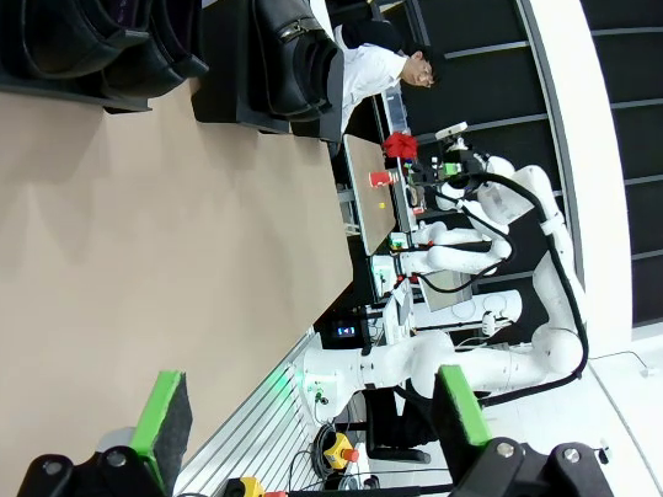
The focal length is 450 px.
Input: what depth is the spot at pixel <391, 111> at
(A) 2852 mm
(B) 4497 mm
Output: (B) 4497 mm
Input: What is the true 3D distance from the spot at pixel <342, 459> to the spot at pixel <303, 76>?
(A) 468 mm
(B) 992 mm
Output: (B) 992 mm
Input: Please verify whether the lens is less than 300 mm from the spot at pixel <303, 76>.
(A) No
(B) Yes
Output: (A) No
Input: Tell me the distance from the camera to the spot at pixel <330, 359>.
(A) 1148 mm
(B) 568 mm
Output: (A) 1148 mm
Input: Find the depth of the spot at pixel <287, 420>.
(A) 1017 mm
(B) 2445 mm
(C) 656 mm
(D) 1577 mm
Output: (A) 1017 mm
